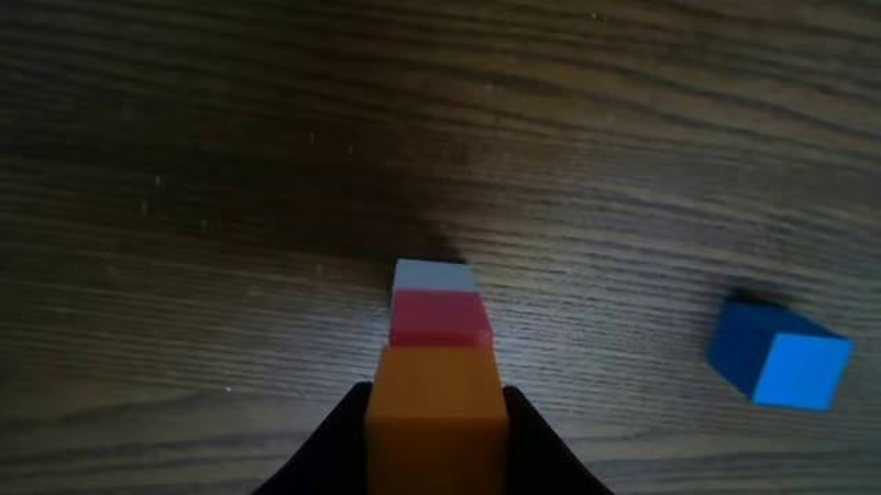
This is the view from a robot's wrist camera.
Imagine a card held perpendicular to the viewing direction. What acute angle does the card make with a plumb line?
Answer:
around 75°
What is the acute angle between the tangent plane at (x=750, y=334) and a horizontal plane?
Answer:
around 88°
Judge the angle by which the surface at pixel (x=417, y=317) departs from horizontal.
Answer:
around 86°
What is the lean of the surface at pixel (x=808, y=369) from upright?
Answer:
around 88°
